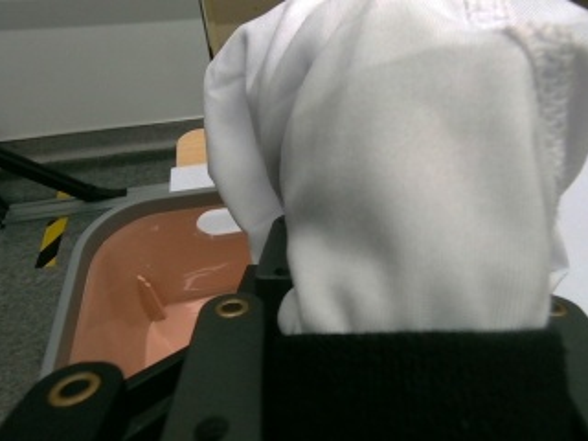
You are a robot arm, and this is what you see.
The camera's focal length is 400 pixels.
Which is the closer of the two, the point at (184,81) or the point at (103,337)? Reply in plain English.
The point at (103,337), it seems.
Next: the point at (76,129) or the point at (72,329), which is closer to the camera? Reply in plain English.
The point at (72,329) is closest.
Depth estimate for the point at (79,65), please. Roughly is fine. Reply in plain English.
It's about 50 inches away.
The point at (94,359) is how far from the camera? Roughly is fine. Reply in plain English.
The point at (94,359) sits about 7 inches away.
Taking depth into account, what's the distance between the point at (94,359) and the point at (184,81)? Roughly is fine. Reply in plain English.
Looks like 52 inches.
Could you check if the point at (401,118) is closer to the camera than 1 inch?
no
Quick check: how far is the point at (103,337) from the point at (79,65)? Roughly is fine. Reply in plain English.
Straight line: 52 inches.
